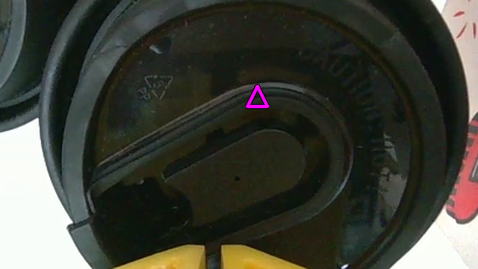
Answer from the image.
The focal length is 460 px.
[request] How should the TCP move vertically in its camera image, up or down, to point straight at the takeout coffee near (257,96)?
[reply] up
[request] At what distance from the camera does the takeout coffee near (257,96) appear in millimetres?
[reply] 78 mm
